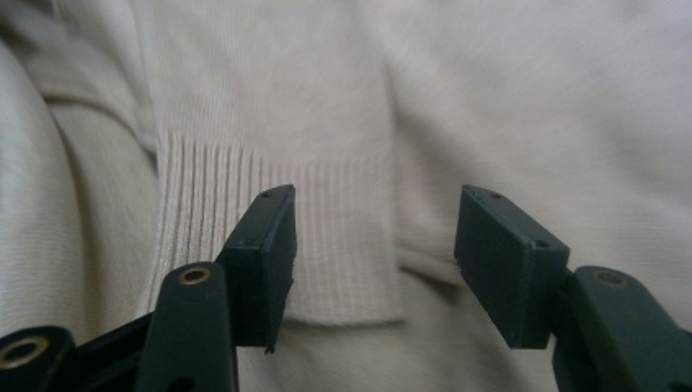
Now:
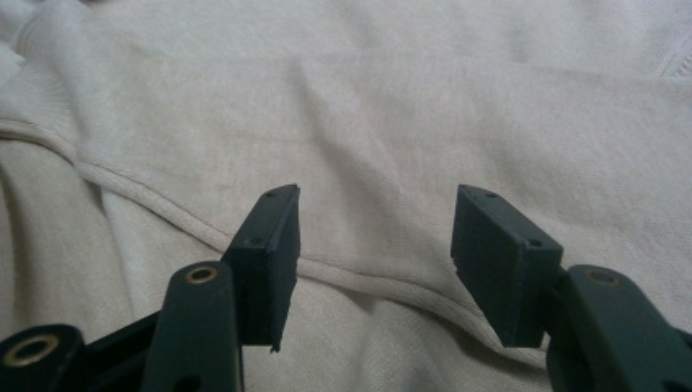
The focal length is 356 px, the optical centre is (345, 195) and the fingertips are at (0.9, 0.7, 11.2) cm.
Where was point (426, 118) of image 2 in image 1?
[518, 86]
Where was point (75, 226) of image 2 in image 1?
[137, 195]
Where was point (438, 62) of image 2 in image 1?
[529, 21]
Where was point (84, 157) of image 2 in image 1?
[145, 126]
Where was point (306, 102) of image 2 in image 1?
[382, 62]
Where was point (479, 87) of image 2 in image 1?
[583, 49]
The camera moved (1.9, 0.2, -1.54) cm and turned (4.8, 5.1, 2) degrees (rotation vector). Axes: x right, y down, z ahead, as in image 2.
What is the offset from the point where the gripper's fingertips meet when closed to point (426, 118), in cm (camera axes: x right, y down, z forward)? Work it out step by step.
Match in image 1: (518, 86)
Lens distortion: small
Corrected for the turn = (518, 86) rotated by (-4.8, -5.1, -2) degrees = (474, 116)
Parallax in x = 474 − 426 = 48 px
Pixels from centre = 474 − 345 = 129 px
Depth = (focal length × move right − pixels from centre × move ahead) / parallax = (356 × 1.9 − 129 × (-1.54)) / 48 = (676.4 − (-198.66)) / 48 = 875.06 / 48 = 18.2 cm
Right of the camera = (x − centre x) × depth / focal length = (426 − 345) × 18.2 / 356 = 4.1 cm
Down from the camera = (y − centre y) × depth / focal length = (118 − 195) × 18.2 / 356 = -3.9 cm
Offset = (right, down, depth) − fingertips = (4.1, -3.9, 18.2) − (0.9, 0.7, 11.2) = (3.2, -4.6, 7.0) cm
Between the fingers? no
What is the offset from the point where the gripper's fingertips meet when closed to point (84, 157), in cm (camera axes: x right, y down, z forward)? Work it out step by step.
Match in image 1: (145, 126)
Lens distortion: small, but the shift is too small to rely on once the turn is undone
Depth by eye ≈ 15.8 cm
Right of the camera = (x − centre x) × depth / focal length = (84 − 345) × 15.8 / 356 = -11.6 cm
Down from the camera = (y − centre y) × depth / focal length = (157 − 195) × 15.8 / 356 = -1.7 cm
Offset = (right, down, depth) − fingertips = (-11.6, -1.7, 15.8) − (0.9, 0.7, 11.2) = (-12.5, -2.4, 4.6) cm
Between the fingers? no
